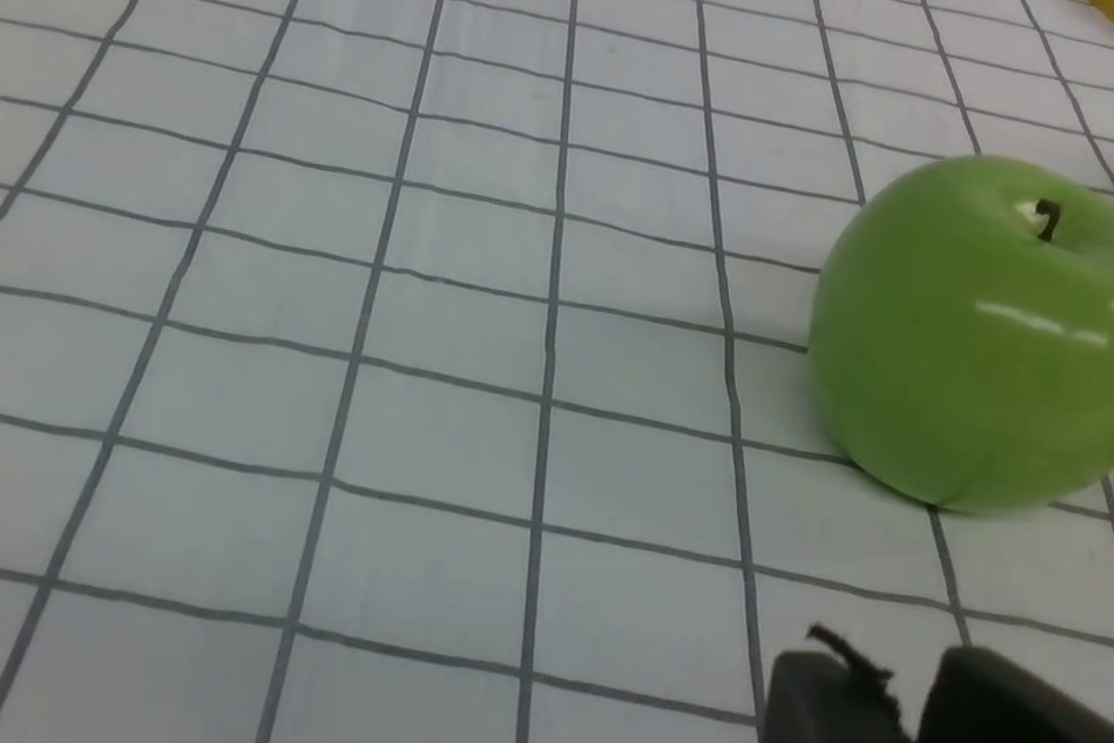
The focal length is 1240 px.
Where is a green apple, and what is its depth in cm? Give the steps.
Location: (1003, 295)
Edges: (920, 498), (1069, 180)
Size in the image = √((1069 − 920)² + (498 − 180)²) = 351 px
True size ≈ 7.7 cm
Distance from the camera = focal length × true size / size in the image = 1240 × 7.7 / 351 = 27.2 cm
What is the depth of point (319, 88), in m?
0.379
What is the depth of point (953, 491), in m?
0.285
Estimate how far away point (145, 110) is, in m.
0.353
